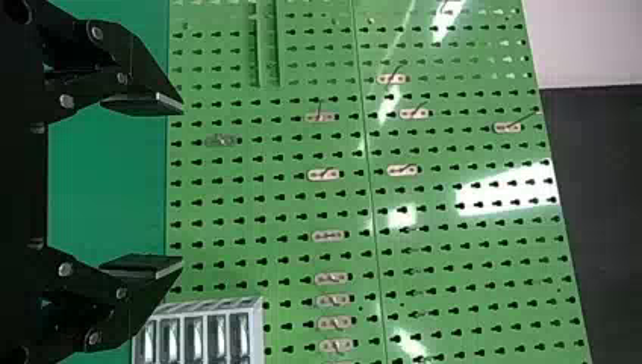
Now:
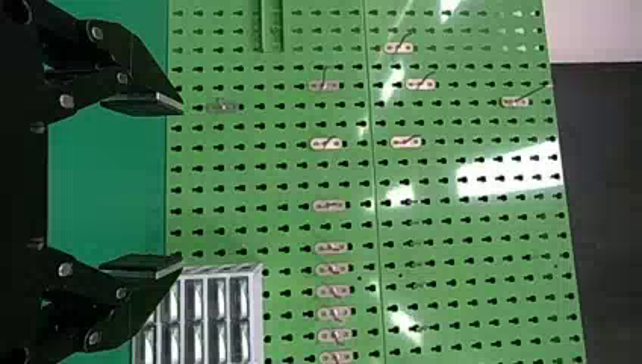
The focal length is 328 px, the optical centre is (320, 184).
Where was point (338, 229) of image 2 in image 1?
[338, 259]
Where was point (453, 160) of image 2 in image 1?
[449, 186]
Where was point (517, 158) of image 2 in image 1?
[512, 182]
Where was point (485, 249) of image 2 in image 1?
[486, 275]
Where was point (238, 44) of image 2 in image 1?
[235, 80]
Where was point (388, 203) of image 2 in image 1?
[387, 232]
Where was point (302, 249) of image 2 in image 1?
[302, 281]
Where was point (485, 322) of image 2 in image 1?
[490, 350]
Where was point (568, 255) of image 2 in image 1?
[570, 279]
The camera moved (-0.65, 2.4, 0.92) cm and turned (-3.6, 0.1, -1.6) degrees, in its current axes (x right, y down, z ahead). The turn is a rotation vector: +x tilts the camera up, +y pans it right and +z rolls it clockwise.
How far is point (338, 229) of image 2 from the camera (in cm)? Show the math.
Same point in image 1: (338, 259)
Lens distortion: small
With the camera's turn undone = (338, 259) rotated by (3.6, -0.1, 1.6) degrees = (335, 238)
Shift in y = 238 - 229 = 9 px, too small to triangulate
Estimated depth ≈ 78.6 cm
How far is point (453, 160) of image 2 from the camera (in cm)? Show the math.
Same point in image 1: (449, 186)
Lens distortion: small
With the camera's turn undone = (449, 186) rotated by (3.6, -0.1, 1.6) degrees = (449, 169)
Shift in y = 169 - 160 = 9 px, too small to triangulate
Estimated depth ≈ 82.3 cm
